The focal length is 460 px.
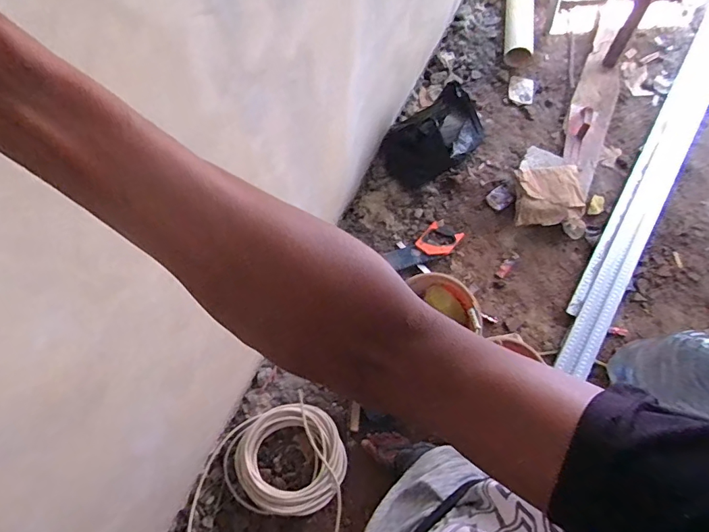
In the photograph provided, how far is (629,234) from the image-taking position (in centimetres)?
167.7

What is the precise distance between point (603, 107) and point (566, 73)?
234mm

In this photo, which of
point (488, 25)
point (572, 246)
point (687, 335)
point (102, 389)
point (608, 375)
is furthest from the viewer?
point (488, 25)

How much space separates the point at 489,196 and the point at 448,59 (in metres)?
0.735

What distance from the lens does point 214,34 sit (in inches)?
21.09

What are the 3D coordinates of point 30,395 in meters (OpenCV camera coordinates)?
(-0.369, 0.147, 0.524)

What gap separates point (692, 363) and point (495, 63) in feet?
4.591

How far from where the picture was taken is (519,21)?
202.0 cm

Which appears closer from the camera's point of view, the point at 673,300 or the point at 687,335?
the point at 687,335

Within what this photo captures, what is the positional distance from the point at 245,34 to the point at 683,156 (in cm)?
192.1

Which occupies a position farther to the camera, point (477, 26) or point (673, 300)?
point (477, 26)

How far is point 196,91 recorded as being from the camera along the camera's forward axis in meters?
0.550

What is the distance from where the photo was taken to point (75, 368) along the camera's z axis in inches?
22.58

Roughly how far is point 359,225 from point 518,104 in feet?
2.978

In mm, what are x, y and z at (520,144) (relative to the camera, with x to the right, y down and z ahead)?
(691, -508, 1912)

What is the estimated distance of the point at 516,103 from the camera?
6.394ft

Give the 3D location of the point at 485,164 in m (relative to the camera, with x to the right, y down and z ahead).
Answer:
(0.530, -0.412, 1.861)

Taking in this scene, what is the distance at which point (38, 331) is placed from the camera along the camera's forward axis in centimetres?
48.1

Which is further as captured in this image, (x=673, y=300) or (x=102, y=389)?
(x=673, y=300)

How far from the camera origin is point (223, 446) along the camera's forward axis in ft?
4.558

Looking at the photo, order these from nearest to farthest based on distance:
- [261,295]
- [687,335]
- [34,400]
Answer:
1. [261,295]
2. [34,400]
3. [687,335]

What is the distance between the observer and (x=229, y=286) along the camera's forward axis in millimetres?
243

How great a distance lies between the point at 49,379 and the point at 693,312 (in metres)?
1.829
